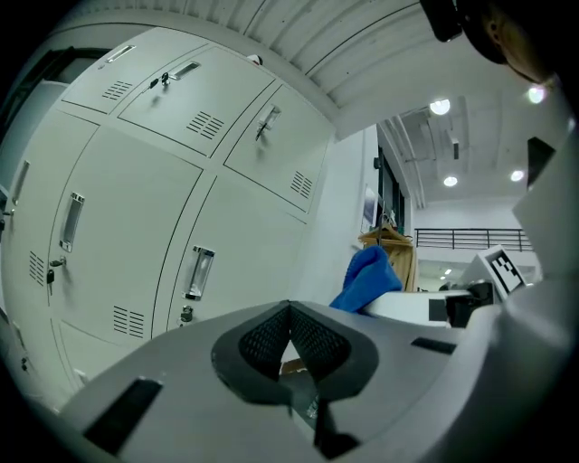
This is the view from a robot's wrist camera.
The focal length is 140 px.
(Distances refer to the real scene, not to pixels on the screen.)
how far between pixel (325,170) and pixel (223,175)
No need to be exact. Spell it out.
Thirty-three centimetres.
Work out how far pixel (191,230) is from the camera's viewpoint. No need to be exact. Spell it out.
Twenty-three centimetres.
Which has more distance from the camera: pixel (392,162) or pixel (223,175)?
Pixel (392,162).
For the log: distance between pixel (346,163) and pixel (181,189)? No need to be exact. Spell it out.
One hundred fifty-five centimetres.
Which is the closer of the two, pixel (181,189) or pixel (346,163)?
Pixel (181,189).
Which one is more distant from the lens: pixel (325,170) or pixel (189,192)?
Pixel (325,170).
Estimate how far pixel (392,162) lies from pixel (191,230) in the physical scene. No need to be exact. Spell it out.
Five hundred thirteen centimetres.
